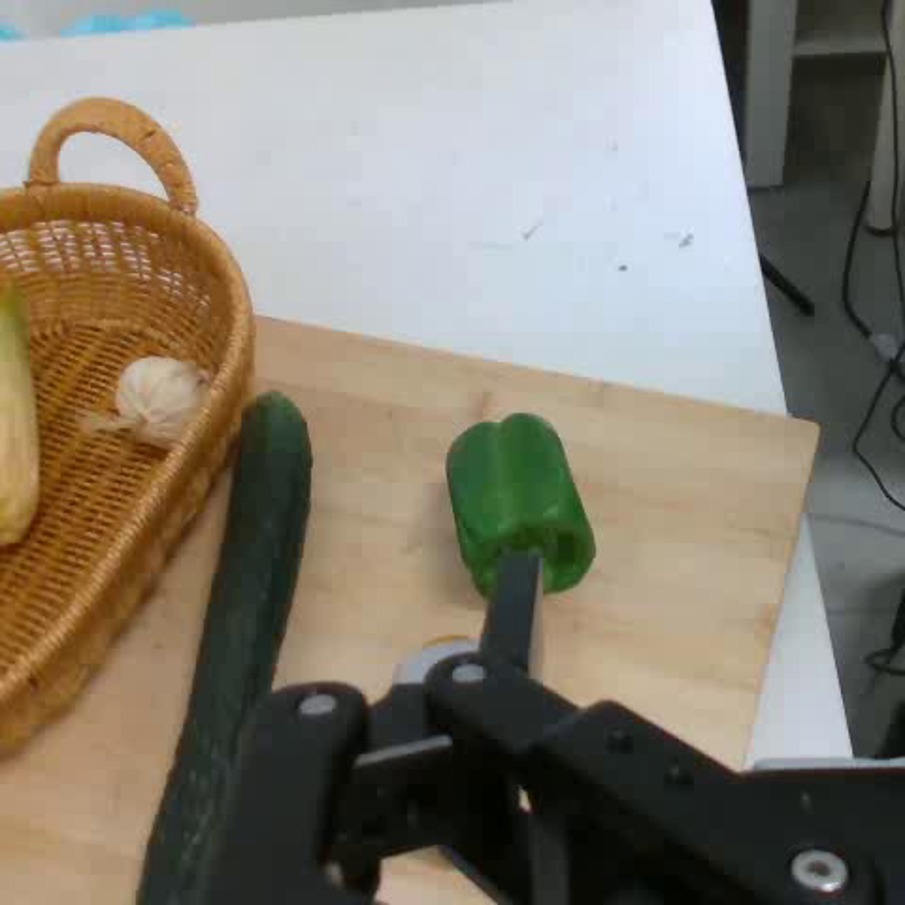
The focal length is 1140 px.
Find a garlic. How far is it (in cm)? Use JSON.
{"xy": [161, 391], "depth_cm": 60.3}
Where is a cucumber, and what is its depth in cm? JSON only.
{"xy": [270, 494], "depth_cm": 57.5}
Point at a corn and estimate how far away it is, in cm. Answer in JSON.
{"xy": [19, 410], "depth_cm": 60.7}
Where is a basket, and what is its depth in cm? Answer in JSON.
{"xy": [123, 278], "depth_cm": 69.7}
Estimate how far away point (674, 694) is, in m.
0.544
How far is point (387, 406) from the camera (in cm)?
65.7
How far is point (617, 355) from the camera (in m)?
0.683
